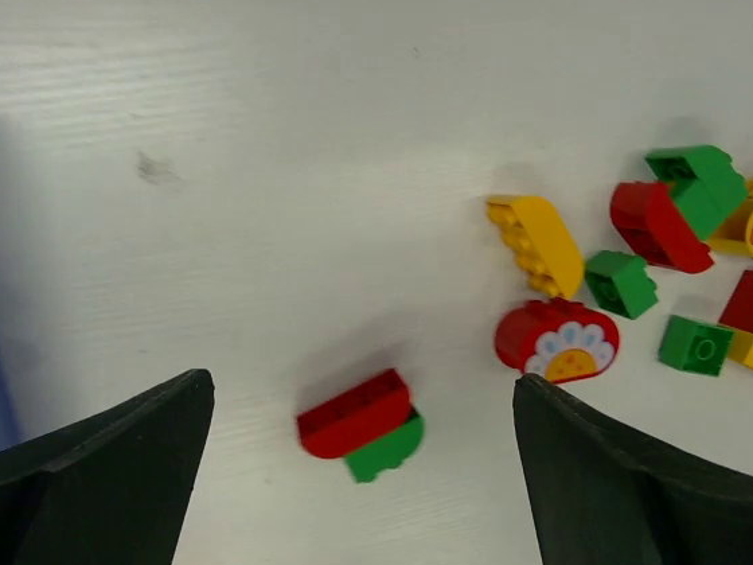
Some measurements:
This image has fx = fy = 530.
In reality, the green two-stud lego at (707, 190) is 3.9 cm wide.
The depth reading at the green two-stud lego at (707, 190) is 28.1 cm.
